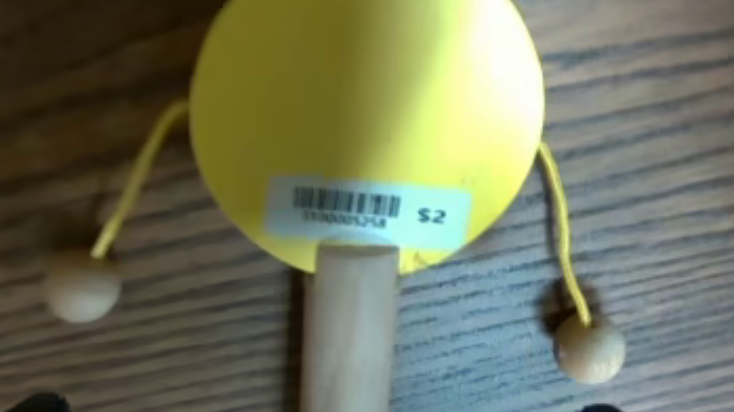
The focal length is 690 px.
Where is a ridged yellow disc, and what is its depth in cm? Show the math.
Position in the image: (369, 99)
Endpoints: (192, 101), (543, 101)
Size in pixels = 543 - 192 = 351 px
Physical size ≈ 4.9 cm
Depth = focal length × physical size / size in pixels = 690 × 4.9 / 351 = 9.6 cm
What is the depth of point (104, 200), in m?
0.111
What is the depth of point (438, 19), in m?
0.091
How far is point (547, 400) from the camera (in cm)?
12.9
